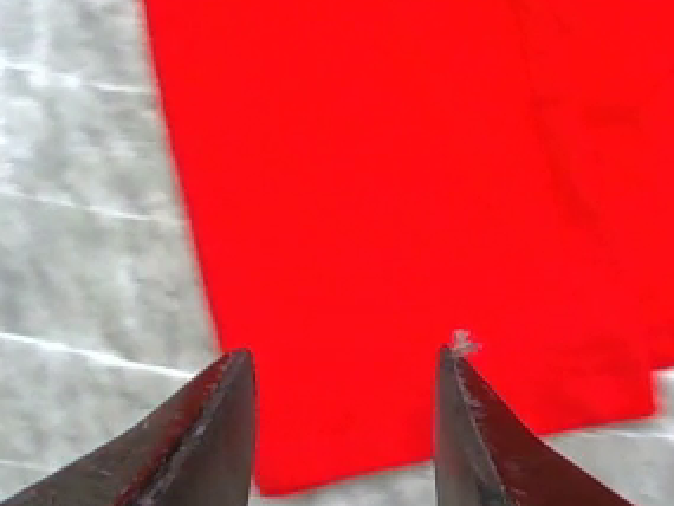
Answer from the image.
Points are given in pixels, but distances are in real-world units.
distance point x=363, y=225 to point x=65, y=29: 9.9 cm.
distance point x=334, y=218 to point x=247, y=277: 2.9 cm.
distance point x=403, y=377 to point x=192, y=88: 9.9 cm.
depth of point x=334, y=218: 26.0 cm.
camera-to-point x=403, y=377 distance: 26.1 cm.
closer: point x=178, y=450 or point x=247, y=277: Point x=178, y=450.
